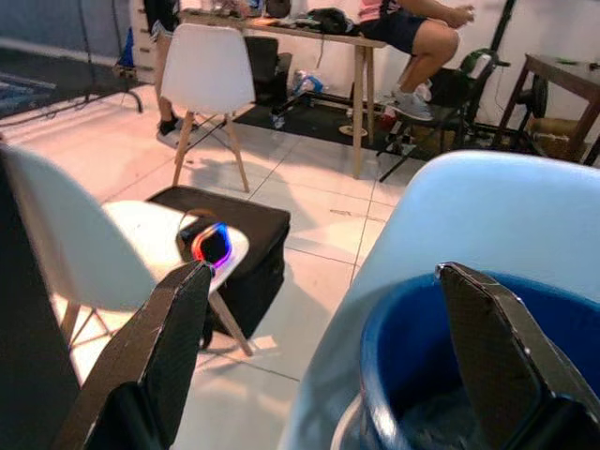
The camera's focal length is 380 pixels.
how far apart pixel (388, 309) and pixel (377, 307)
Answer in centimeters. Round it.
Answer:
1 centimetre.
Depth-wise, pixel (137, 328) or pixel (377, 307): which comes first?
Answer:
Pixel (137, 328).
Using depth, how far is pixel (504, 163) from pixel (137, 328) (centimeters)? Round it.
Answer:
38 centimetres.
Quick one: pixel (388, 309) nearer the lens than pixel (504, 163)?
Answer:
Yes.
Is pixel (414, 240) or pixel (526, 405) the nearer one?
Answer:
Pixel (526, 405).
Estimate the true distance between pixel (414, 240) and pixel (526, 405). Answer in centimeters. Round it.
Answer:
33 centimetres.
What depth would a depth sensor at the camera report for pixel (241, 365) (centimeters)? Round it.
Answer:
100 centimetres.
